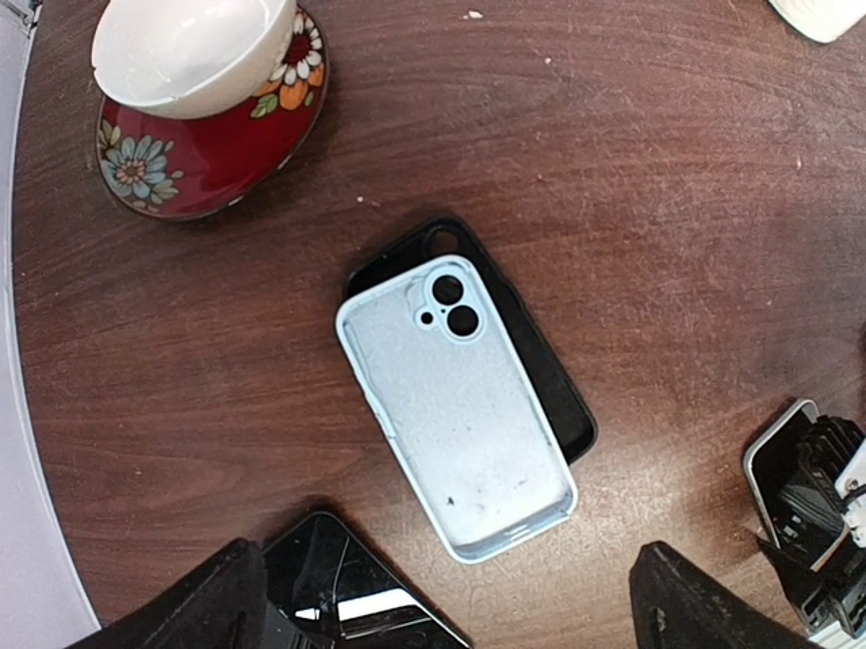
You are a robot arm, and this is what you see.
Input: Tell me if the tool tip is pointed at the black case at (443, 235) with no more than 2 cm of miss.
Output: No
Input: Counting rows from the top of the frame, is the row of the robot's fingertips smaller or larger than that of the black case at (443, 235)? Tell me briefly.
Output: The row number is larger for the robot's fingertips.
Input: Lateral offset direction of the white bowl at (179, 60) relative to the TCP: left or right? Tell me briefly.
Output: Confirmed: left.
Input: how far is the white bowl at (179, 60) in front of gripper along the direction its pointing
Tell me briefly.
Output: 19.1 cm ahead.
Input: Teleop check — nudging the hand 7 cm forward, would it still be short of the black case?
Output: Yes
